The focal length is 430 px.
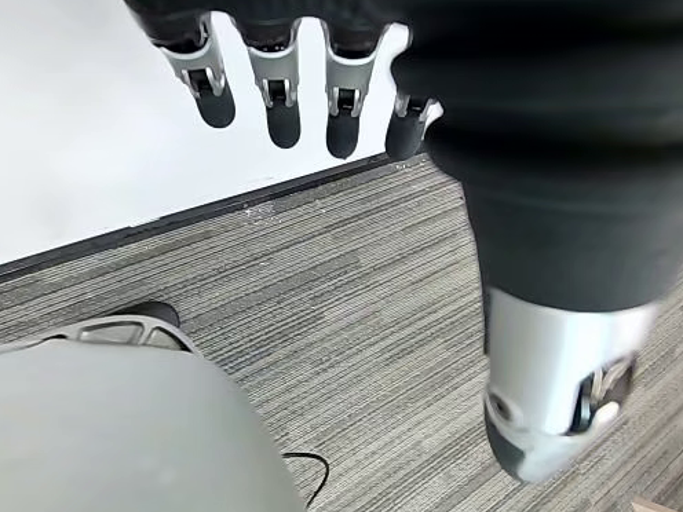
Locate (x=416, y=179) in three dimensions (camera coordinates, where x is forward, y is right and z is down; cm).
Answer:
(76.6, 13.0, -13.3)

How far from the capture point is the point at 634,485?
0.918m

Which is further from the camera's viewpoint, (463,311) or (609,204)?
(463,311)

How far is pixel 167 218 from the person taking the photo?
0.516 meters

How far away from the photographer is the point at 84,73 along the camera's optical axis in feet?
0.969

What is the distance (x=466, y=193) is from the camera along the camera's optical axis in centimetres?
6.2

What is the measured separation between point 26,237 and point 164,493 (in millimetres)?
429

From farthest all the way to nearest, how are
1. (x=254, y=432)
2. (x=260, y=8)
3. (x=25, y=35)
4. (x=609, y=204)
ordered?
(x=25, y=35)
(x=254, y=432)
(x=260, y=8)
(x=609, y=204)

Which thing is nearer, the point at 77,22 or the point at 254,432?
the point at 254,432

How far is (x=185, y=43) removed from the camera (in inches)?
4.90

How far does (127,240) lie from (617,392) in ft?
1.896

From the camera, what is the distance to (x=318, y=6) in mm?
75

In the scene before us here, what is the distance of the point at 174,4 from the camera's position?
0.252ft

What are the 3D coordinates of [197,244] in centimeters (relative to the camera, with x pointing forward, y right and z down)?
(58.8, -20.0, -1.6)

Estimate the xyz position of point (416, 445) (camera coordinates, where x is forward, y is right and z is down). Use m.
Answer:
(0.711, 0.121, 0.309)

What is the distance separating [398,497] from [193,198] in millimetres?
555

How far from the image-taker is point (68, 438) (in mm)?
127

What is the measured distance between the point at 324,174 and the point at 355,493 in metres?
0.494

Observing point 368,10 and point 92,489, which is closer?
point 368,10

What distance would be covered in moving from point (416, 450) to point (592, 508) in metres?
0.428

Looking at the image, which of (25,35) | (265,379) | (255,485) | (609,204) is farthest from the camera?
(265,379)

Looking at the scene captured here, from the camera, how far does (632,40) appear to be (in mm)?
42

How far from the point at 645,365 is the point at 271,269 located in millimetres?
854
